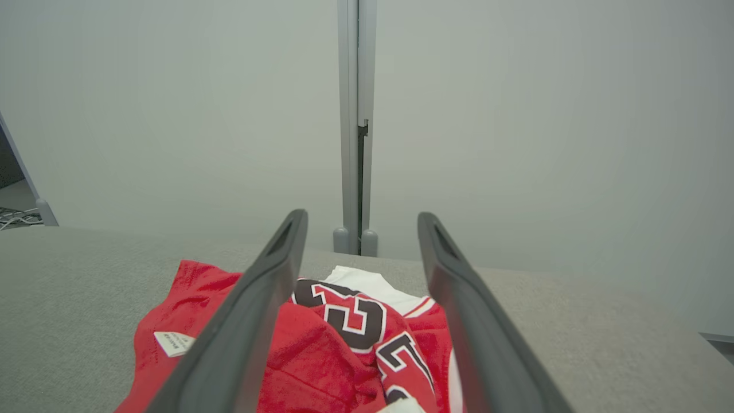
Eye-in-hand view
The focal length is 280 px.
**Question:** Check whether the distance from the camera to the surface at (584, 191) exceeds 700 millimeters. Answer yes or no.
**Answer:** no

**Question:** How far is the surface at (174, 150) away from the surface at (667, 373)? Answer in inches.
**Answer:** Close to 35.1 inches.

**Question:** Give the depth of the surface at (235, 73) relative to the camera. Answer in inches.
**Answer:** Around 22.0 inches.

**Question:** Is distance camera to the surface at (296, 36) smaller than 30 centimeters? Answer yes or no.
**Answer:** no

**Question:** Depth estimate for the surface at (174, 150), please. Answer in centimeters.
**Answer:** Estimated at 66.0 centimeters.

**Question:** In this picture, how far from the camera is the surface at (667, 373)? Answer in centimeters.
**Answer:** Depth: 22.9 centimeters.

